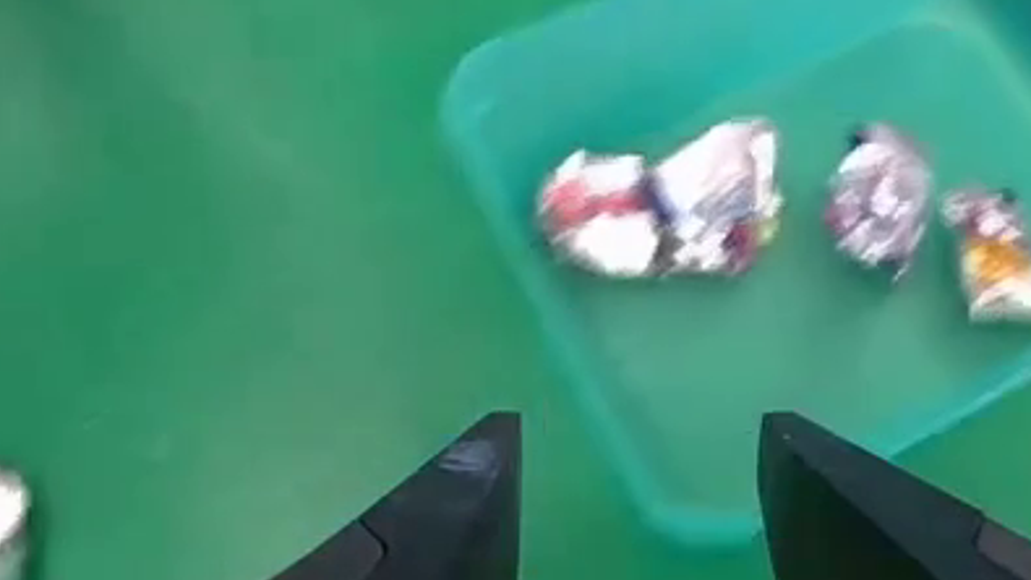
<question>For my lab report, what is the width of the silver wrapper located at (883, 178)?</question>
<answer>1.1 inches.</answer>
